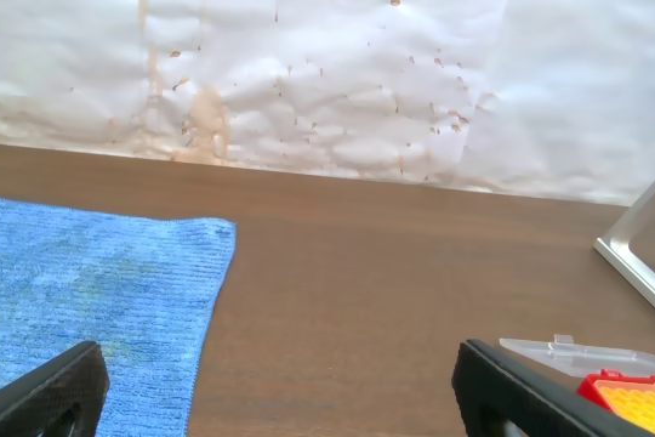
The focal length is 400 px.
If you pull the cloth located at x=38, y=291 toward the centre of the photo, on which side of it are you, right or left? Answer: Right
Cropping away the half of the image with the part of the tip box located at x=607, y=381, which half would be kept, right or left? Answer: Left
